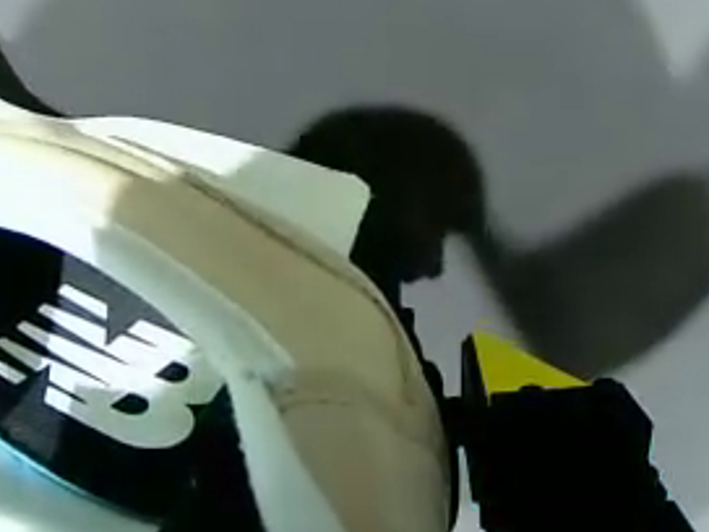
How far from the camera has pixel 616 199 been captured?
0.185m

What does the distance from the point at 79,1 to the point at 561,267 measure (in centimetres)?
19.4

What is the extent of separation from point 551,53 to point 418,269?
0.287 feet

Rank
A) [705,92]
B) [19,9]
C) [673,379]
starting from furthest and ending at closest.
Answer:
[673,379] → [705,92] → [19,9]

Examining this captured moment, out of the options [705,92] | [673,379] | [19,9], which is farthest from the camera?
[673,379]

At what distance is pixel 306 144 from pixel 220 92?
33mm

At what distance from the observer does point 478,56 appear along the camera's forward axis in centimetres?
16.9

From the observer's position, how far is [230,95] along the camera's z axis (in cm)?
16.8

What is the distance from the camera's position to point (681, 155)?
18.2cm

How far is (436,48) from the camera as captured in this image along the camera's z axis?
0.168m

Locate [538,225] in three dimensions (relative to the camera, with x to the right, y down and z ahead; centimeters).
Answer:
(6.4, -1.3, 18.5)

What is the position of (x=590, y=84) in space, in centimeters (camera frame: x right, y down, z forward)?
(8.3, -6.2, 17.4)

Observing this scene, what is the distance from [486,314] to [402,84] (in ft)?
0.277

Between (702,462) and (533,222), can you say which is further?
(702,462)

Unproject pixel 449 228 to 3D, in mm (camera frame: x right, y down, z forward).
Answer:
(32, -12, 183)

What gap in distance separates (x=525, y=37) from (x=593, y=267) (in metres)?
0.087

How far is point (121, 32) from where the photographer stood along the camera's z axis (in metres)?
0.160

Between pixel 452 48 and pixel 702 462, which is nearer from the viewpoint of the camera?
pixel 452 48

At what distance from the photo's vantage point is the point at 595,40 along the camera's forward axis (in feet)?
0.556

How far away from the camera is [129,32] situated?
161 millimetres

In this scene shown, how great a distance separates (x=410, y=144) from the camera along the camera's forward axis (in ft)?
0.575

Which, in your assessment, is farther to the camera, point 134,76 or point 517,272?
point 517,272

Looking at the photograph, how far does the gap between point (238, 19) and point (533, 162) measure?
110 mm
